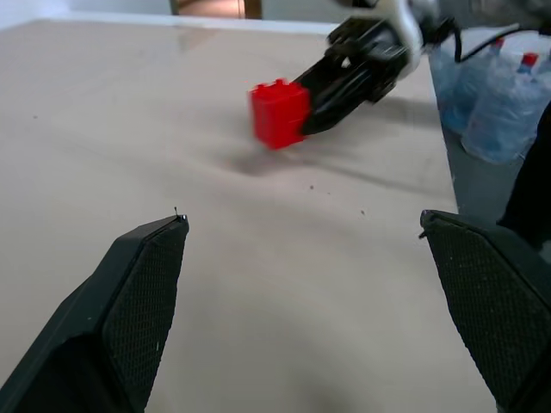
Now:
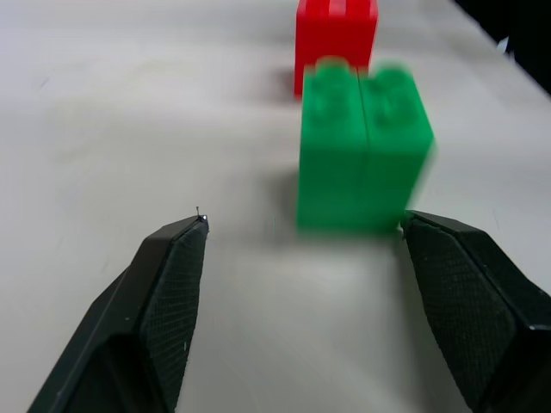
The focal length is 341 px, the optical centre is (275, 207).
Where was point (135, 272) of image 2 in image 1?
on the gripper
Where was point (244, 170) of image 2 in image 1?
[243, 225]
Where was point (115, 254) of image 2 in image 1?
hidden
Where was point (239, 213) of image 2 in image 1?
[231, 246]
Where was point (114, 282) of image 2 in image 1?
on the gripper
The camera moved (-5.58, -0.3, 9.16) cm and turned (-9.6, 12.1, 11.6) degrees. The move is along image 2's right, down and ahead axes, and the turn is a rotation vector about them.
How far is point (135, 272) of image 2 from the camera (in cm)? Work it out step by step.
In image 1: it moves with the camera, so can't triangulate
Depth ≈ 6.8 cm
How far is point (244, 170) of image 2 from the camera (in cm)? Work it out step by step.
In image 1: (243, 225)
Lens distortion: small
Corrected for the turn = (243, 225) rotated by (9.6, -12.1, -11.6) degrees = (166, 181)
Shift in x = 166 - 244 = -78 px
Pixels from centre = 166 - 275 = -109 px
Depth = (focal length · move right - pixels from centre · move ahead) / shift = (341 · (-5.58) - (-109) · 9.16) / (-78) = (-1902.78 - (-998.44)) / (-78) = -904.34 / (-78) = 11.6 cm
